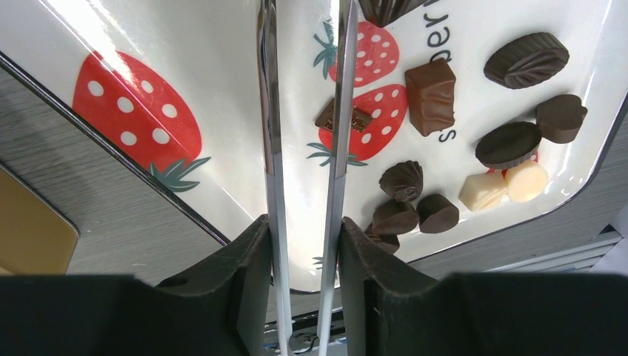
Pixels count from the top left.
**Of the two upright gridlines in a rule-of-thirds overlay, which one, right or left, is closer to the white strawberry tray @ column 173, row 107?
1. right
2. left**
2.

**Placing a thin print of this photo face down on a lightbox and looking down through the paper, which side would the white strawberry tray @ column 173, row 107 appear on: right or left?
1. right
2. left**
1.

